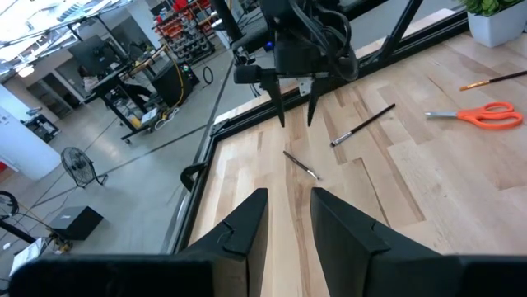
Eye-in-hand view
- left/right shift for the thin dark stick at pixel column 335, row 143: right by 12.7 cm
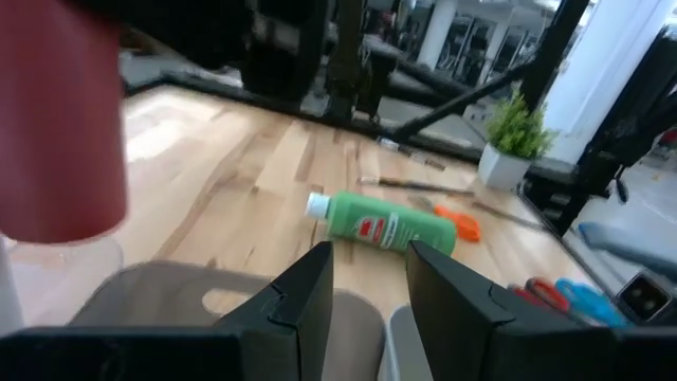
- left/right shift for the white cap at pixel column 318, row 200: left by 3.5 cm
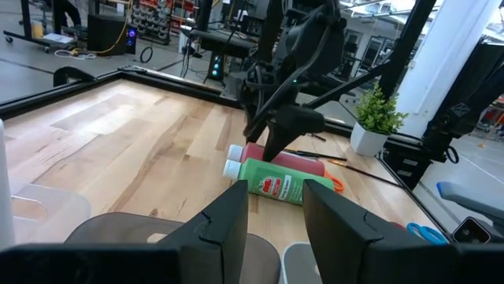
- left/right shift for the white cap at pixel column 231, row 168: left by 4.4 cm
